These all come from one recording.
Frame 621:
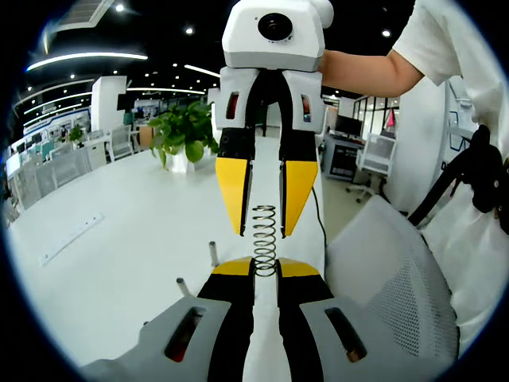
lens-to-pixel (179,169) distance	25.9 in
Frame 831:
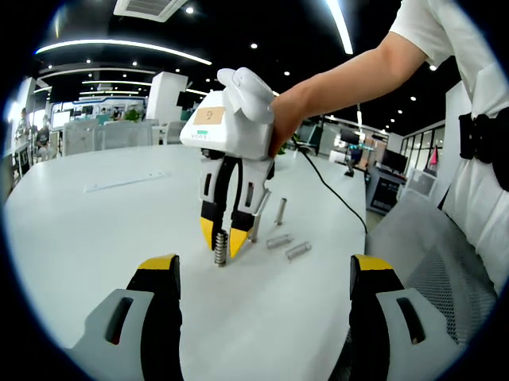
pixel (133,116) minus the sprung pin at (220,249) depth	82.4 in
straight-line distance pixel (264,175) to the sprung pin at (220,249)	4.4 in
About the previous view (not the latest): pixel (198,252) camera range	11.9 in
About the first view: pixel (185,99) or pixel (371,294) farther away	pixel (185,99)
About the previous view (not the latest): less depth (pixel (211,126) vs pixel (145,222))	pixel (145,222)
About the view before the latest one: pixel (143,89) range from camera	169.8 in
